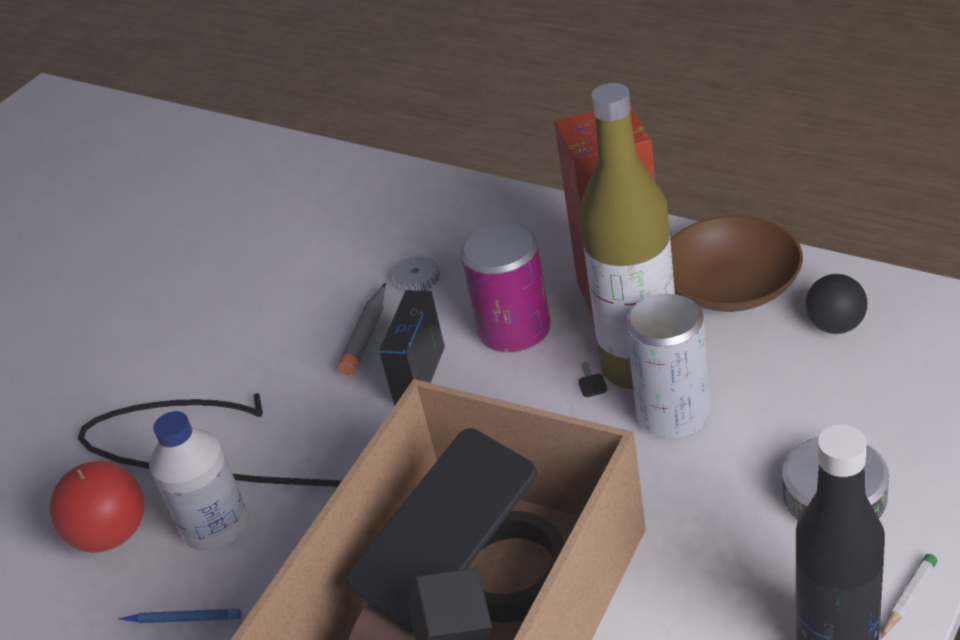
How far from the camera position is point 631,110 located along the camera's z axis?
4.108ft

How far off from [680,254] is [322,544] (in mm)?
517

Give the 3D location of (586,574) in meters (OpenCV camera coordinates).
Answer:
(0.081, 0.193, 1.022)

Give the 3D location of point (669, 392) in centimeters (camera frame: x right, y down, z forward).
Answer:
(16.3, 6.3, 116.5)

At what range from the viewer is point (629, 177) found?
1127 mm

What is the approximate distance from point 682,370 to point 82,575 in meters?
0.559

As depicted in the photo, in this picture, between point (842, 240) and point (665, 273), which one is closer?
point (665, 273)

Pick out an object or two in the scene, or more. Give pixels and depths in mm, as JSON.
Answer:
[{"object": "bottle", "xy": [196, 483], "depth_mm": 1143}, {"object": "pen", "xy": [184, 616], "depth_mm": 1136}]

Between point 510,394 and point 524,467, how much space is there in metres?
0.244

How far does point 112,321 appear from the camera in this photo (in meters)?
1.467

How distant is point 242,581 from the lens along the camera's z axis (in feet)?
3.820

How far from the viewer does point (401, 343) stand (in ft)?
4.100

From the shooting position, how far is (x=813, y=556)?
0.918 m

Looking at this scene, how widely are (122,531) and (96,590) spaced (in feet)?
0.184

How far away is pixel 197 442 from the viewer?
114.5 centimetres

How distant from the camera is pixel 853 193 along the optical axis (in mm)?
2732

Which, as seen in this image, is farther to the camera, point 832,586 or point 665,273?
point 665,273

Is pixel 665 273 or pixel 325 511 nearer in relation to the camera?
pixel 325 511
